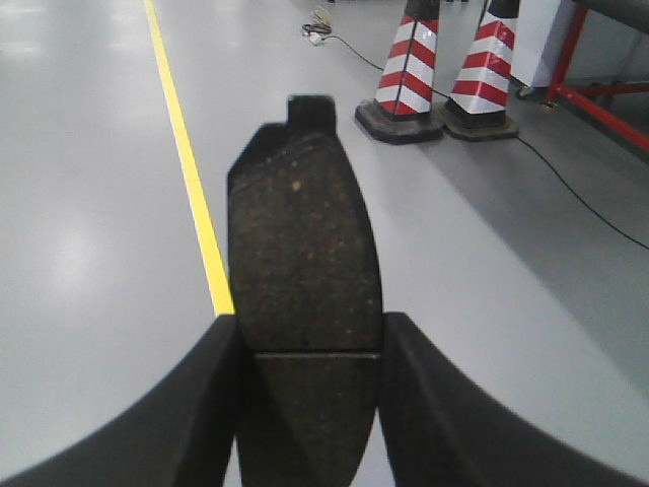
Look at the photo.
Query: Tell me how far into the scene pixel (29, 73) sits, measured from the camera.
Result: 254.2 centimeters.
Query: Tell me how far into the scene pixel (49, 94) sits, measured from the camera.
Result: 237.4 centimeters.
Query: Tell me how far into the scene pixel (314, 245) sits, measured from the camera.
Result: 12.1 centimeters.
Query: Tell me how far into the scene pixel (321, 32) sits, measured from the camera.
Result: 334.8 centimeters.
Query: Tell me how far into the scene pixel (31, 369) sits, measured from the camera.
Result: 123.4 centimeters.
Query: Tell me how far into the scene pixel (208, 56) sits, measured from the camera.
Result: 289.3 centimeters.
